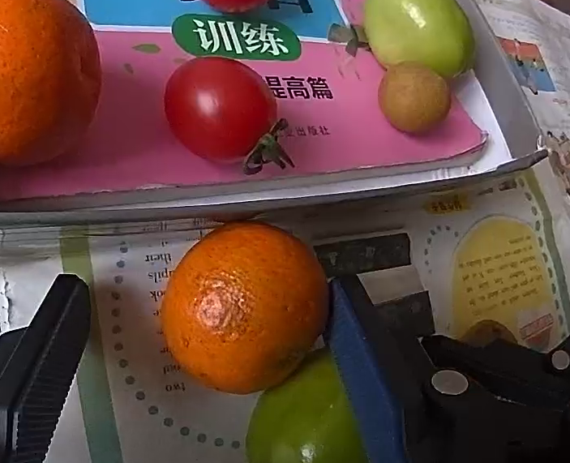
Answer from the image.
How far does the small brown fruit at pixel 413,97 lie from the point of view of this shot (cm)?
17.1

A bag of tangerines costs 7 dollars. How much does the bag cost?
The bag of tangerines costs 7 dollars.

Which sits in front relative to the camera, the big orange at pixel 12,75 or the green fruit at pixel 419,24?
big orange

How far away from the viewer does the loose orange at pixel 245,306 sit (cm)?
10.2

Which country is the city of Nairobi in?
Kenya

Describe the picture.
A black gripper reaches around an orange fruit on printed paper, beside a box holding a tomato and other fruit on a pink book.

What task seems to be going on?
A gripper seems to be picking up an orange fruit near a shallow box.

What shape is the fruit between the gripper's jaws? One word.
Round

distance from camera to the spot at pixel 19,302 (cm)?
11.3

